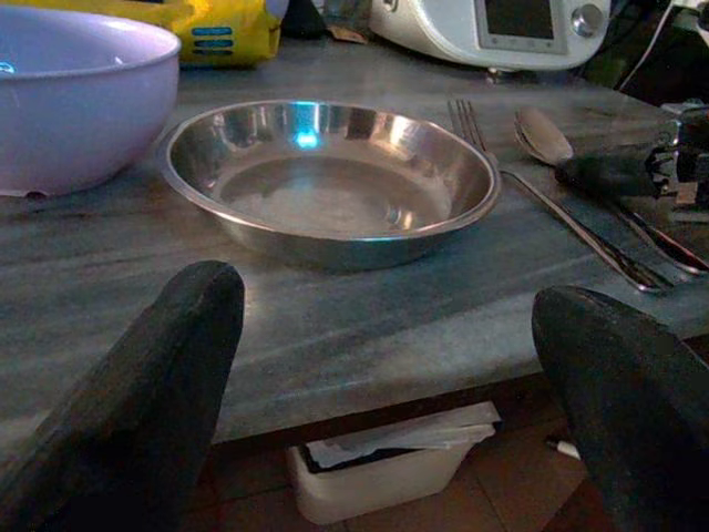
For this image, is the camera closer to the spot at pixel 95,283 or not, when compared with the spot at pixel 242,293? Write 1 for yes and 0 for no.
=> 0
For this image, is the camera closer to the spot at pixel 476,29 or not, when compared with the spot at pixel 468,423? Write 1 for yes and 0 for no.
=> 1
For this image, is the camera closer to the spot at pixel 317,469 or not, when compared with the spot at pixel 373,293? Write 1 for yes and 0 for no.
=> 0
How far apart, point to point, are the spot at pixel 242,293 and the spot at pixel 468,423?
=> 25.5 inches.
